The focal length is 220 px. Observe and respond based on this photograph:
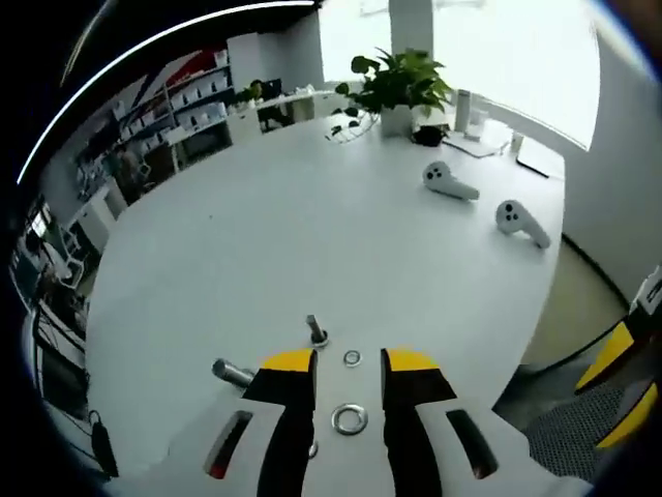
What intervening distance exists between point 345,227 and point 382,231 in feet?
0.204

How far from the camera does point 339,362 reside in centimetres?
22.0

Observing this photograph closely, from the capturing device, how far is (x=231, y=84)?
316.6cm

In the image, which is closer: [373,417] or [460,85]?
[373,417]

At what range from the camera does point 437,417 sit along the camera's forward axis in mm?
51

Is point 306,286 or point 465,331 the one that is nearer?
point 465,331

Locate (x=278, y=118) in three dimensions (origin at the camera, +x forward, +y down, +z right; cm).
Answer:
(323.3, -237.1, -116.6)

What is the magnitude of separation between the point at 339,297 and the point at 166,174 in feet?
15.726

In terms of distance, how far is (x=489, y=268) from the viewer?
288 millimetres

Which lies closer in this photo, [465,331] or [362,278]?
[465,331]

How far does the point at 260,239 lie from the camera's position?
14.51 inches

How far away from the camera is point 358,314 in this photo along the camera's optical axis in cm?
26.1

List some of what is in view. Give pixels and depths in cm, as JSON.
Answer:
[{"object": "small washer", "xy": [353, 358], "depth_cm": 22.3}, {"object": "short threaded stud", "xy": [317, 331], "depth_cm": 21.2}, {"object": "white table", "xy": [310, 228], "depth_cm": 37.9}, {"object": "potted plant", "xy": [398, 88], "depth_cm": 57.2}, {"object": "larger washer", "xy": [350, 419], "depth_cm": 17.5}]

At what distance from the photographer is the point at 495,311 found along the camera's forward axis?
9.41 inches

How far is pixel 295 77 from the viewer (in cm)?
355.2

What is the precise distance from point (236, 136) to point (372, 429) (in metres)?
2.910

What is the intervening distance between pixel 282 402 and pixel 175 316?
325 mm

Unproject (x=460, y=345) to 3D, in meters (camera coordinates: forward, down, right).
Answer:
(0.217, 0.109, 0.137)
